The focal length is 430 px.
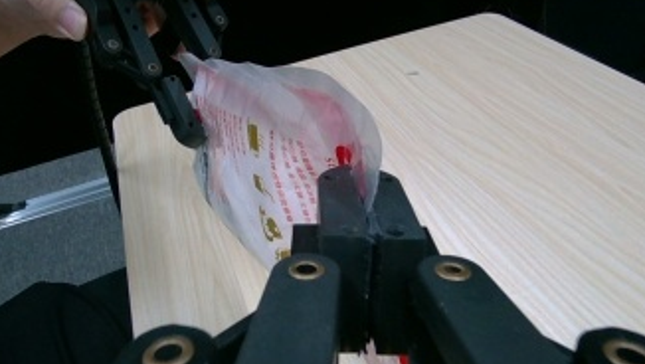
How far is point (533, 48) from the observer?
1.912ft

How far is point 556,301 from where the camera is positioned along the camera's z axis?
1.023 ft

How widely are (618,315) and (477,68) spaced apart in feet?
1.14

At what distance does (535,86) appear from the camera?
0.51 metres

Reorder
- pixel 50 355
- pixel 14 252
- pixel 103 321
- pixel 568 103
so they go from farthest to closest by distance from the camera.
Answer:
pixel 14 252 > pixel 568 103 > pixel 103 321 > pixel 50 355

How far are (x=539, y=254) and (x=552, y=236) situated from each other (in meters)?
0.02

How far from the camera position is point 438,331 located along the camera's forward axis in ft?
0.21

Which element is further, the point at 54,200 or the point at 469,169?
the point at 54,200

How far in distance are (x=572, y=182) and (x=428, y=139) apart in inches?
5.54

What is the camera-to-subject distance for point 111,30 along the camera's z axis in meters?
0.22

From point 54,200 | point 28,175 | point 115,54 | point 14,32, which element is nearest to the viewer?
point 115,54

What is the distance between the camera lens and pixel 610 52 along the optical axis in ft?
4.55

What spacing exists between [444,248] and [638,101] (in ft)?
1.04

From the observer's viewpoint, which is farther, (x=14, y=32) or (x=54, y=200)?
(x=54, y=200)

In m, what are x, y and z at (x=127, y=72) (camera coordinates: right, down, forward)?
(-0.105, -0.059, 0.229)

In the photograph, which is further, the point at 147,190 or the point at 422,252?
the point at 147,190

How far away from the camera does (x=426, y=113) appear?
0.49 meters

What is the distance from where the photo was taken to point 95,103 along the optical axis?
419 millimetres

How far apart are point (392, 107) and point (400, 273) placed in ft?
1.45

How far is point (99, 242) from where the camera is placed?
1161 mm

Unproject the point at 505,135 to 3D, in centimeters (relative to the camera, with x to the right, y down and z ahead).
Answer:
(19.2, -4.9, 45.2)

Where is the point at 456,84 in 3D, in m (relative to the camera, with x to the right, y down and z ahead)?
(0.165, -0.122, 0.532)

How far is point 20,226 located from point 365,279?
144.1 centimetres
